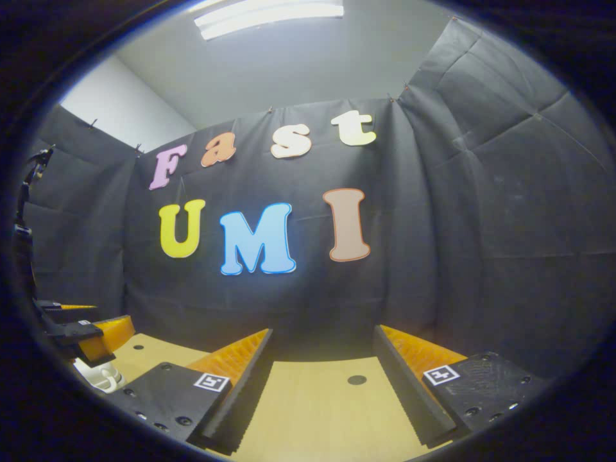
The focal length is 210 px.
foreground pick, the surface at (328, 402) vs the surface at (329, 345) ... The surface at (328, 402).
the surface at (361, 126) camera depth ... 89.1 cm.
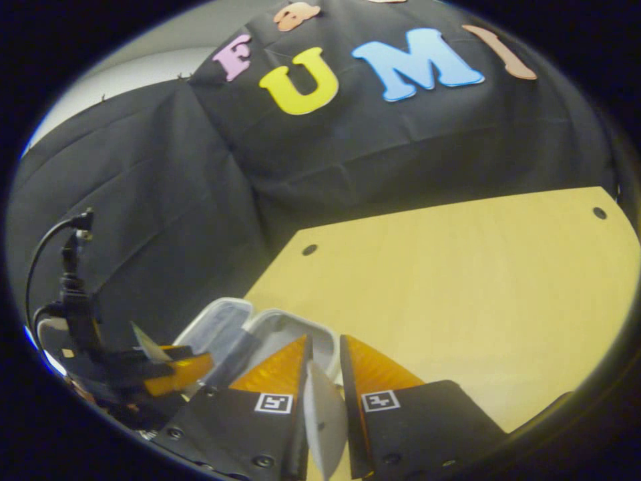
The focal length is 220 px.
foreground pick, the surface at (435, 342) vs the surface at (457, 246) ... The surface at (435, 342).
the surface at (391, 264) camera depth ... 43.5 cm.
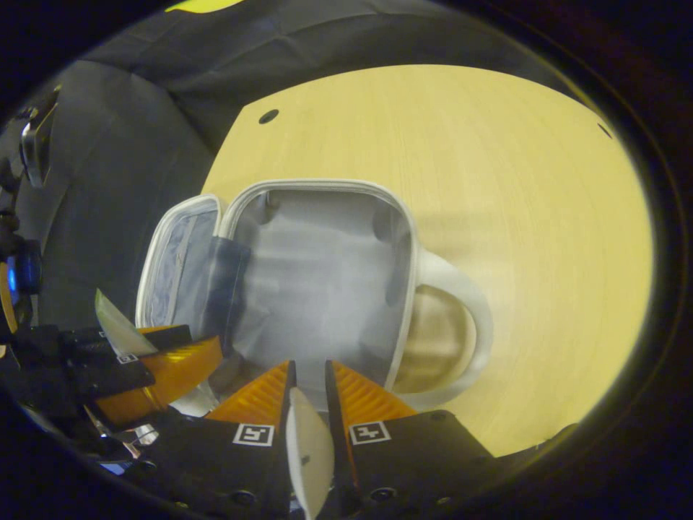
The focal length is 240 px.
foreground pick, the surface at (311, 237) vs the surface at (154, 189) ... The surface at (311, 237).
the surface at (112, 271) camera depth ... 50.3 cm.
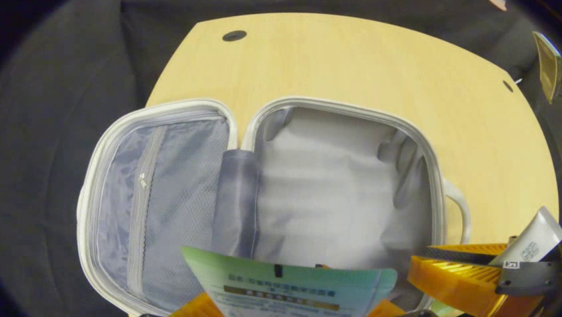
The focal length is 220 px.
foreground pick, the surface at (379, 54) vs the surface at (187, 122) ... The surface at (187, 122).
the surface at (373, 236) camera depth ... 23.4 cm.
